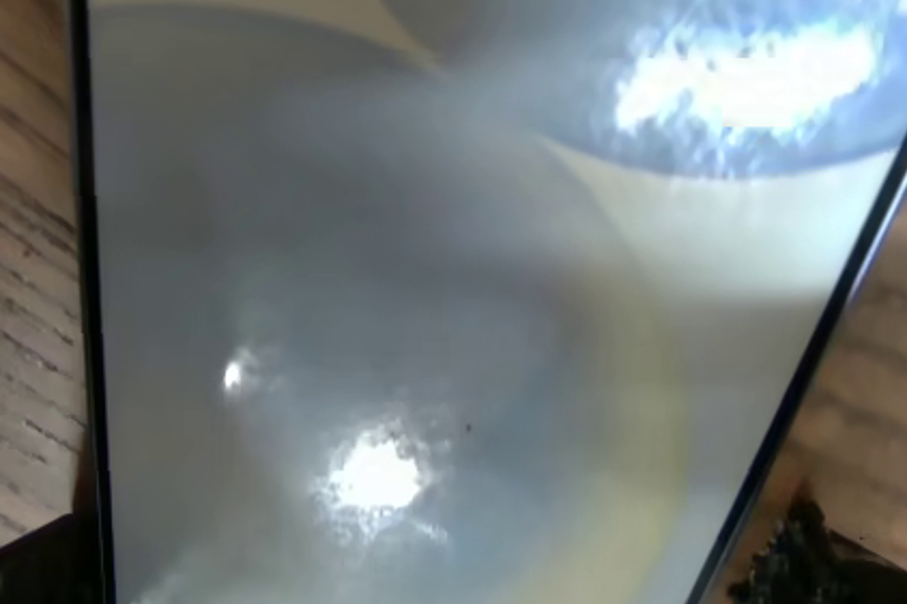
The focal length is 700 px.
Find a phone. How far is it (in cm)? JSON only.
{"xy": [497, 157], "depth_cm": 7.1}
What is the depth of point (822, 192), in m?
0.07
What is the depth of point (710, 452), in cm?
8.7
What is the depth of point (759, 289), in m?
0.08
